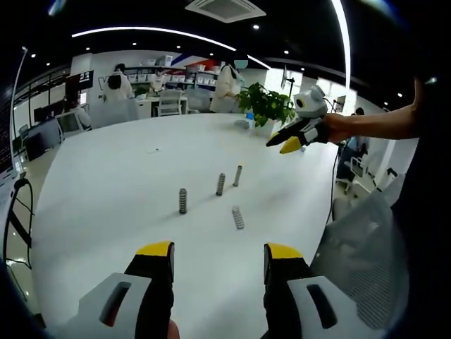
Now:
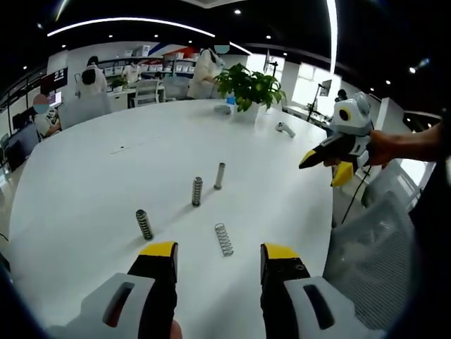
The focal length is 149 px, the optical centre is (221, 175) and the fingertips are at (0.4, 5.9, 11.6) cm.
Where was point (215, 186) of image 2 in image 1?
[234, 184]
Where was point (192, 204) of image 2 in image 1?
[216, 194]
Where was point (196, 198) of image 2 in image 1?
[219, 189]
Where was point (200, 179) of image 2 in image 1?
[224, 175]
